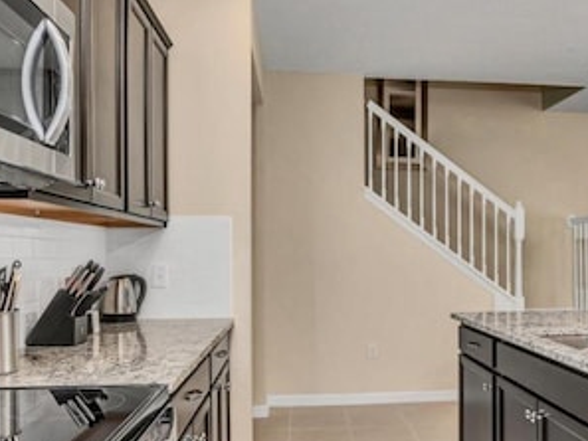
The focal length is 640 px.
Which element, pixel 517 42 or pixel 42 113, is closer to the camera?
pixel 42 113

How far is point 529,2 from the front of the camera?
3704mm

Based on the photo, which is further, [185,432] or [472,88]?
[472,88]

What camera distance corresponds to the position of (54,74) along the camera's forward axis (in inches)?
60.1

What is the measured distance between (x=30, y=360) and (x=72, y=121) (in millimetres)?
929

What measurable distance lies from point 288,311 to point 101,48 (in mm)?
3286

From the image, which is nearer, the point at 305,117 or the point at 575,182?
the point at 305,117

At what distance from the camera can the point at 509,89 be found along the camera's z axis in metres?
6.59

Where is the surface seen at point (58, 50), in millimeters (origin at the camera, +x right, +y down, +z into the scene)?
(-482, -361, 1478)

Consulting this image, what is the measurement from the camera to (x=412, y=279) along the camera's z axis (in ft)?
17.4

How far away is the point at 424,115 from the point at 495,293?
6.81 ft

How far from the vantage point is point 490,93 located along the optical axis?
21.7 feet

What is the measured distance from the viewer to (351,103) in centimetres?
535

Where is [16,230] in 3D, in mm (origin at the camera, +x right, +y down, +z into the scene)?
(-955, 33, 2523)

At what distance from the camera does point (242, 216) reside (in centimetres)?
343

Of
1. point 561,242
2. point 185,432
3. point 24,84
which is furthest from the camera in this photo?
point 561,242

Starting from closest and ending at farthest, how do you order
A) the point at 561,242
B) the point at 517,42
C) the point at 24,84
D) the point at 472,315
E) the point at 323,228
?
1. the point at 24,84
2. the point at 472,315
3. the point at 517,42
4. the point at 323,228
5. the point at 561,242

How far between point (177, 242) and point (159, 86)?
0.78m

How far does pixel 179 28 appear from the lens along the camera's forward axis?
349 cm

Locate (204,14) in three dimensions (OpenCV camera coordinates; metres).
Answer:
(-0.44, -1.07, 3.48)

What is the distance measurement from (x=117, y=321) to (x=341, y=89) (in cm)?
292

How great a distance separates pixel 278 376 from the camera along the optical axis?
17.4 feet

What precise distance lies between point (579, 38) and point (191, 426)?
3684mm
